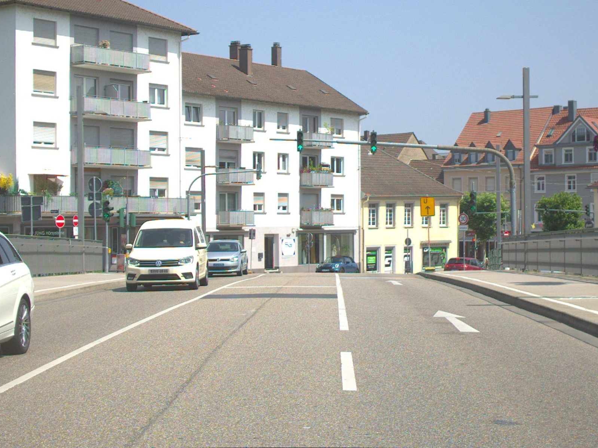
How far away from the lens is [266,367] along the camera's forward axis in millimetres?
12565

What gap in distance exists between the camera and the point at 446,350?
1450cm

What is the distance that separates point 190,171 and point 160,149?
13.5 ft

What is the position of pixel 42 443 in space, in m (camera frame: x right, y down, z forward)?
(-1.69, 1.44, 8.42)

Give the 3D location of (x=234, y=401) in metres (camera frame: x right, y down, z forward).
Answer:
(-0.51, 1.40, 10.16)

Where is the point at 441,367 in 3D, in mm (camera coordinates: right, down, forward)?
(1419, 1419, 12767)

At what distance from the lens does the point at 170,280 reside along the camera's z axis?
31.5 metres

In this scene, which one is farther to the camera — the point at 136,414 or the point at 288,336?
the point at 288,336

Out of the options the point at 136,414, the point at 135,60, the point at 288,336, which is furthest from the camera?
the point at 135,60

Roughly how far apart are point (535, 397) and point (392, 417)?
166cm

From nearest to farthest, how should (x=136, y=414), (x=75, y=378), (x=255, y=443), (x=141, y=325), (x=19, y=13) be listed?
(x=255, y=443), (x=136, y=414), (x=75, y=378), (x=141, y=325), (x=19, y=13)

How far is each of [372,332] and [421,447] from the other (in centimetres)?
847

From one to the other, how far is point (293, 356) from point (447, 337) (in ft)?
10.9

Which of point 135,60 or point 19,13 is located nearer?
point 19,13

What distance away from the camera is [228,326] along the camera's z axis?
17.7m

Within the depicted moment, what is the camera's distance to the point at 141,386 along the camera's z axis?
1125cm

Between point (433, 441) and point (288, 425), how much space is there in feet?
3.88

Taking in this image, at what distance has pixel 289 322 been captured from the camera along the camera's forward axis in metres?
18.5

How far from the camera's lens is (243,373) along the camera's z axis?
11995 mm

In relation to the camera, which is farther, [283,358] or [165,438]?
[283,358]

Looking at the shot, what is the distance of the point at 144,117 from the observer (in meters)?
75.2

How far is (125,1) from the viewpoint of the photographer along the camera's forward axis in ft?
256

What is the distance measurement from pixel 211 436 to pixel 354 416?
1411 mm
